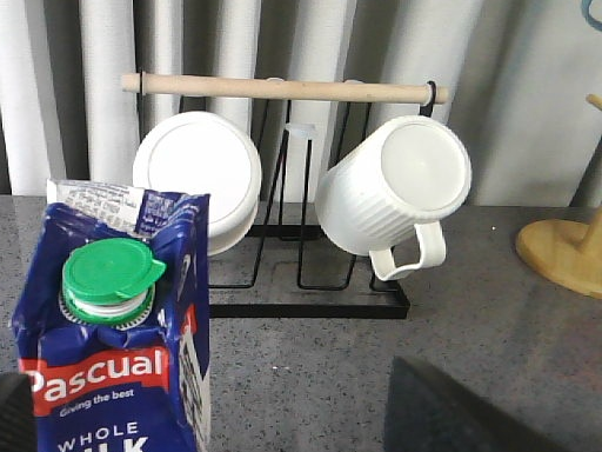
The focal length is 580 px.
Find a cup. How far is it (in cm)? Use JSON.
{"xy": [392, 192], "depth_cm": 37.8}
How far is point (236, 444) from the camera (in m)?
0.369
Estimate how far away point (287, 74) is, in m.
0.579
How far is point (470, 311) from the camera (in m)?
0.504
